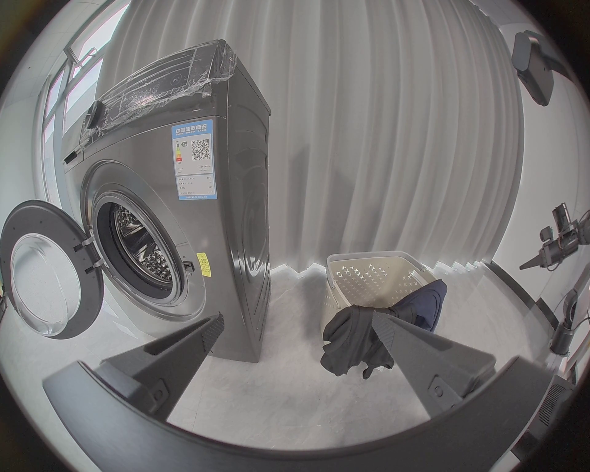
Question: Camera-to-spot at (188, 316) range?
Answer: 14.0 inches.

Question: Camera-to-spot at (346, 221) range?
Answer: 31.6 inches.

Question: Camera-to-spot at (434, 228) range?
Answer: 31.5 inches.

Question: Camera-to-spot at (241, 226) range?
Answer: 11.6 inches.

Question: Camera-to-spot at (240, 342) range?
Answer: 15.5 inches.

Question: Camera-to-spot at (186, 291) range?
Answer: 12.3 inches.

